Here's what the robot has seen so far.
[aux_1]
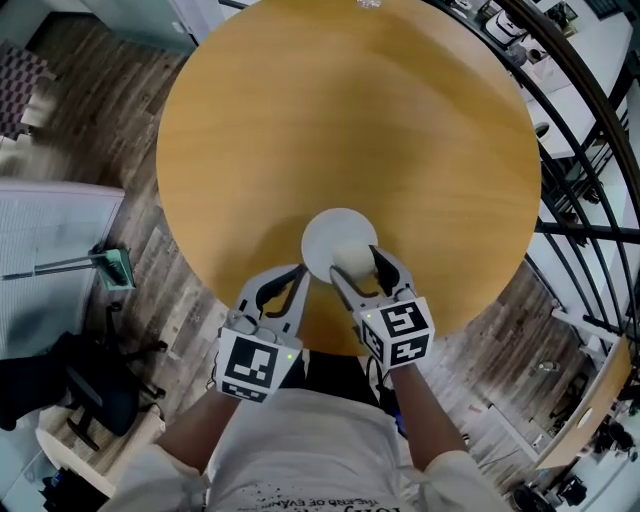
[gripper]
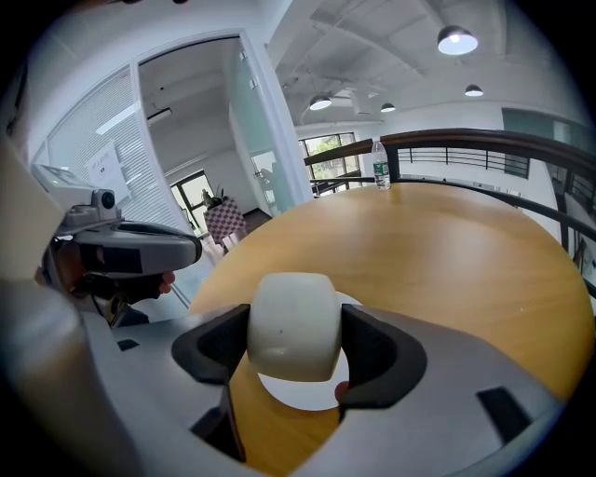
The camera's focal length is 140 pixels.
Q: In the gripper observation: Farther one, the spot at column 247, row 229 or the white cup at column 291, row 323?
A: Looks like the spot at column 247, row 229.
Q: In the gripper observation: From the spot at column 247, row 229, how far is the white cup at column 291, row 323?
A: Roughly 3.175 m.
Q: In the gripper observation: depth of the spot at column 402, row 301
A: The spot at column 402, row 301 sits about 0.150 m away.
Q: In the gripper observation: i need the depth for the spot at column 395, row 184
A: Looks like 0.544 m.
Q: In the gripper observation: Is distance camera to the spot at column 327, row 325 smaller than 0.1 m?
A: Yes
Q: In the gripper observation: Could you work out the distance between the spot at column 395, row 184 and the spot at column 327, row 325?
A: About 0.703 m.
